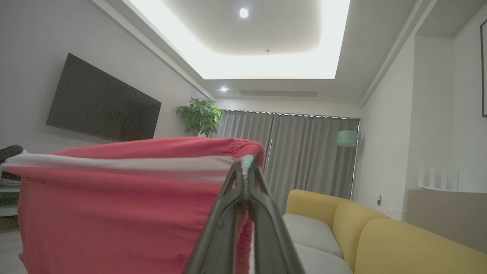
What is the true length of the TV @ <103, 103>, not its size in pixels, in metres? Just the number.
1.18
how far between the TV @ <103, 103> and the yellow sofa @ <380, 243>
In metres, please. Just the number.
2.72
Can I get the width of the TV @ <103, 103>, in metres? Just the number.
0.72
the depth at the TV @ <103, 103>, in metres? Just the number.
2.07
